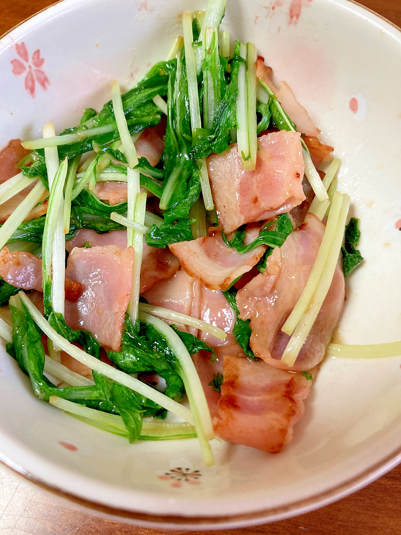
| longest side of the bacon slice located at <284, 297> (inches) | 2 |
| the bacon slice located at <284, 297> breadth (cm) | 4 |
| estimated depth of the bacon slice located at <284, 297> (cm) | 17 |
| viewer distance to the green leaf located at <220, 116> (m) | 0.19 |
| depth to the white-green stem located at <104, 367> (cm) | 17 |
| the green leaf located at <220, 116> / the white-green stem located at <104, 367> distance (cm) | 10 |
